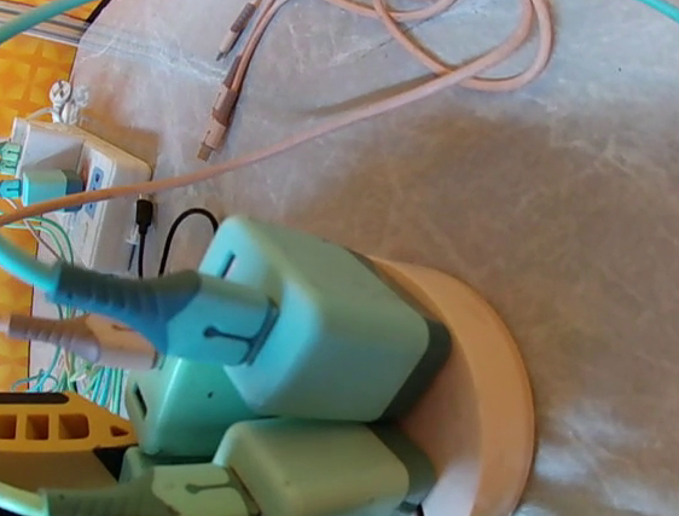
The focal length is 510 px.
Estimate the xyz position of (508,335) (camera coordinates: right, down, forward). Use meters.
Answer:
(0.045, 0.020, 0.129)

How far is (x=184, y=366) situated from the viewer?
111mm

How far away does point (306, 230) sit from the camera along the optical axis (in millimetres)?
199

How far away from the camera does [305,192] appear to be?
7.96 inches

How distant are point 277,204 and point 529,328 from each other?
122mm

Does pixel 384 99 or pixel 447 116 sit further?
pixel 384 99

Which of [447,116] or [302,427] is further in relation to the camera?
[447,116]

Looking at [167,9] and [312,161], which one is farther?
[167,9]

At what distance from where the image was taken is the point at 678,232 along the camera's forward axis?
3.99 inches

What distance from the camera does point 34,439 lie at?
125 mm

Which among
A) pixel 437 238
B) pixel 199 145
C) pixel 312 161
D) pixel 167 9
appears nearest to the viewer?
pixel 437 238

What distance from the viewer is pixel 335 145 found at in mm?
193

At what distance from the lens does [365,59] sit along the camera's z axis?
18.7cm

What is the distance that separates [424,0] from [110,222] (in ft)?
0.794

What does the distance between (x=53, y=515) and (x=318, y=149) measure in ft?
0.534

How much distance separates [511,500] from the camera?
115 mm

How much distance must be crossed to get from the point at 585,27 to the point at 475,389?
0.105m

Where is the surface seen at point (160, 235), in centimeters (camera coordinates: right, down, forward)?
(-10.9, -1.4, 29.8)

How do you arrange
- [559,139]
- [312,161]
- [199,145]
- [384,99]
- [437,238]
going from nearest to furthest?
[559,139] < [437,238] < [384,99] < [312,161] < [199,145]

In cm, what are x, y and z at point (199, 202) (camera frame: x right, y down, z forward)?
(-7.4, -3.0, 26.6)

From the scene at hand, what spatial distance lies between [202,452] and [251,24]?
21.9 cm

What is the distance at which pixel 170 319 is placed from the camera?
8.2cm

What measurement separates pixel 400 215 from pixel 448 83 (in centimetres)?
4.6
